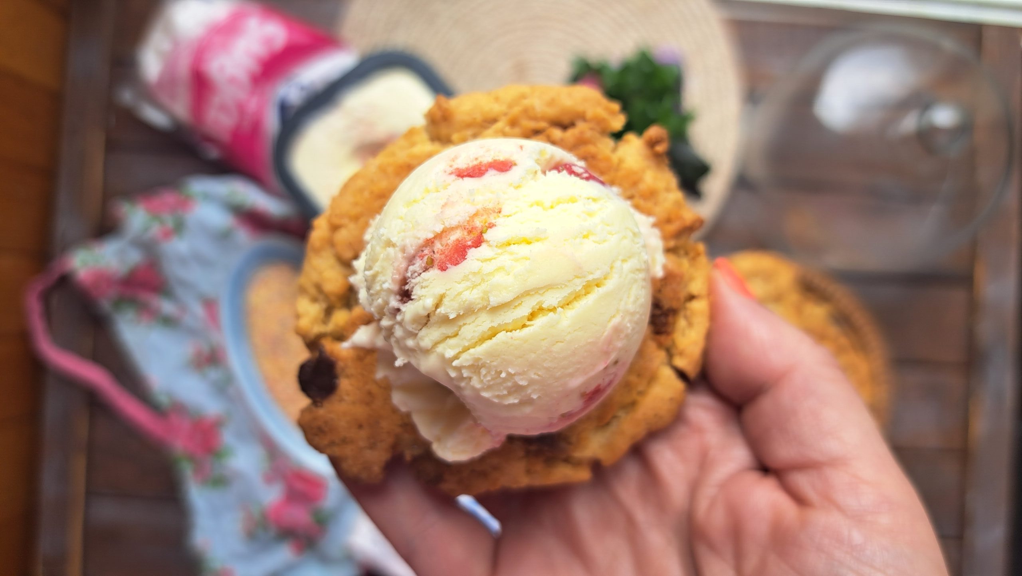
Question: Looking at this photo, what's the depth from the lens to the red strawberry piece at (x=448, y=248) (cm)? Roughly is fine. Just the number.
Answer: 17

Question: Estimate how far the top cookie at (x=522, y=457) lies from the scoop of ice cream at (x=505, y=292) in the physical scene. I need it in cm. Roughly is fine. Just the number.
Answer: 6

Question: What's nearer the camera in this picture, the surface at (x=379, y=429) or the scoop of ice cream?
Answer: scoop of ice cream

